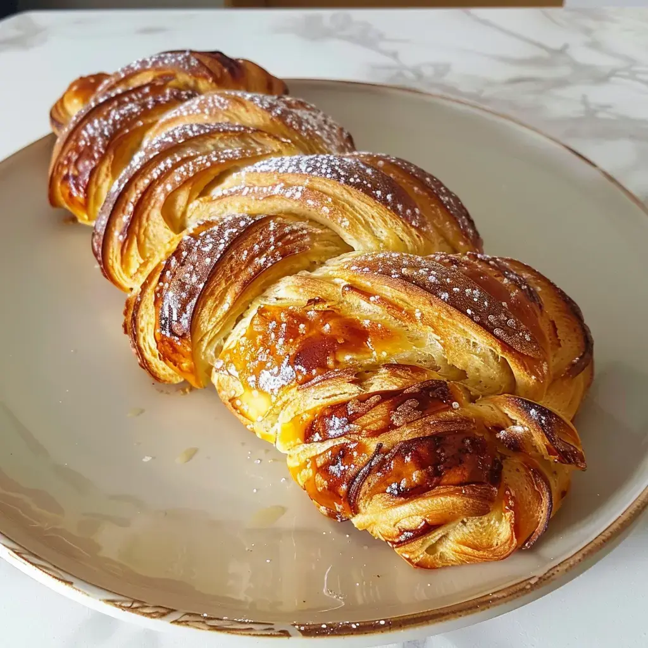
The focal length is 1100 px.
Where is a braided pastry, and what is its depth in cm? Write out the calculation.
Position in the image: (330, 305)
Edges: (77, 83), (559, 504)
Span in the image = √((559 − 77)² + (504 − 83)²) = 640 px
Real span ≈ 20.0 cm
Depth = focal length × real span ÷ span in the image = 1100 × 20.0 ÷ 640 = 34.4 cm
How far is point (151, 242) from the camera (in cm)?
39.4
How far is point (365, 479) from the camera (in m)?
0.308
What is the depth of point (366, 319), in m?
0.332
